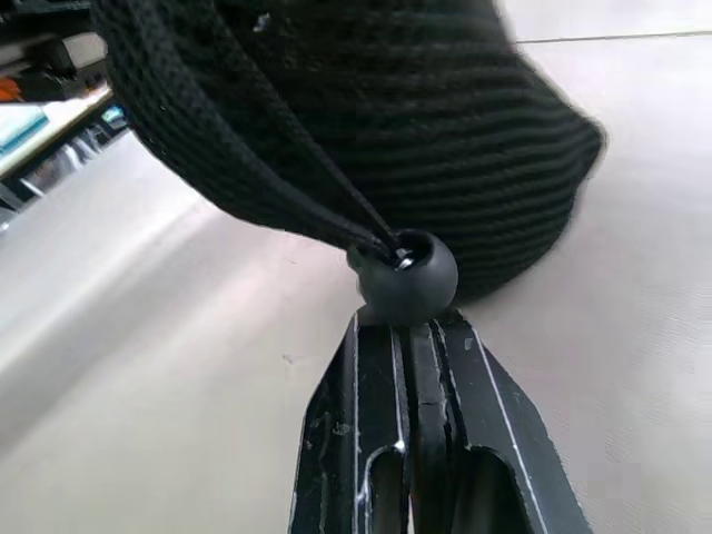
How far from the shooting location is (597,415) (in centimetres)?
9.1

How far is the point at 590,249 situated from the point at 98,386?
0.667ft

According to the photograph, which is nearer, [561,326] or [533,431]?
[533,431]

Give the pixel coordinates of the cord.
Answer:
(292, 191)

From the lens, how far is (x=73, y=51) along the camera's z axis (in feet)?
0.398

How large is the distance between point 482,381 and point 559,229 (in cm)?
7.1

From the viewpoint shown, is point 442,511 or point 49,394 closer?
point 442,511

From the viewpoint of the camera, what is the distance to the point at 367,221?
74 millimetres

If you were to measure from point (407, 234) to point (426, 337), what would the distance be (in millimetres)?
19

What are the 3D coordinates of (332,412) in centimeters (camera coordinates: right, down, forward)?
(-0.3, 2.1, 6.4)

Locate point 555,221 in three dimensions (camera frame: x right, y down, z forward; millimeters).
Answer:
(56, -12, 118)

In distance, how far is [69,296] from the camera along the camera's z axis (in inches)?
10.93

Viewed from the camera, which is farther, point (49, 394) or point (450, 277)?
point (49, 394)

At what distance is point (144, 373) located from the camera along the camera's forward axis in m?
0.185

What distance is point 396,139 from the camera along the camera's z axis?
0.083 meters

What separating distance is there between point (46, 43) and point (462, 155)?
0.117 metres

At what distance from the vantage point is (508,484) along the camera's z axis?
0.182ft

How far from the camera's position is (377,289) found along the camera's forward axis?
0.077 m
